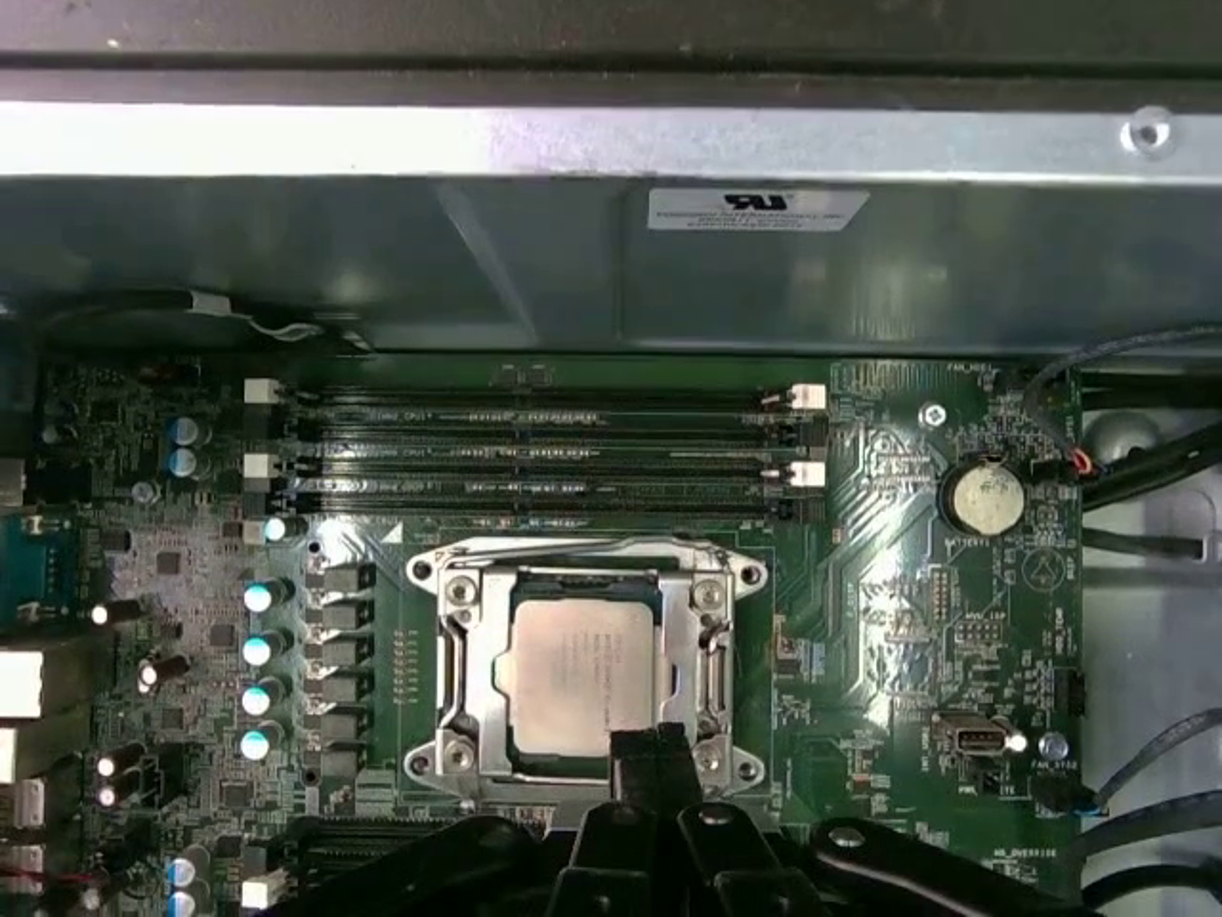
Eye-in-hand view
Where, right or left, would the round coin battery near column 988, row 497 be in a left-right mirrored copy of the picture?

left

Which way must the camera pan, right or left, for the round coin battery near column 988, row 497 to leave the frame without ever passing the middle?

left

